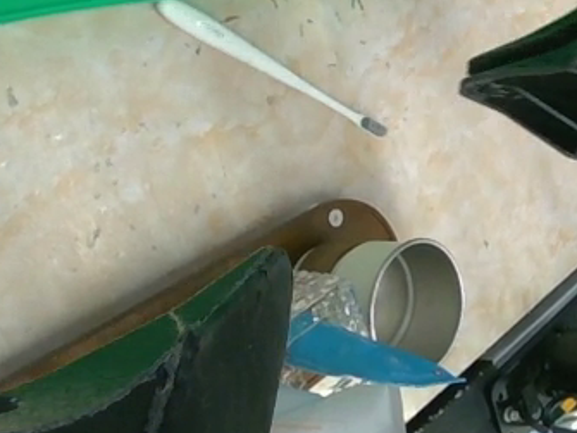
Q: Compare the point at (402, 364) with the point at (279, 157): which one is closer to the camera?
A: The point at (402, 364)
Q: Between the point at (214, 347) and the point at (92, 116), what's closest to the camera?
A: The point at (214, 347)
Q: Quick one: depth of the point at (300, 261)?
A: 46.6 cm
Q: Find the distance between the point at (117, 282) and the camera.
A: 43.3 cm
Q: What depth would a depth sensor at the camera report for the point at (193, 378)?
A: 9.7 cm
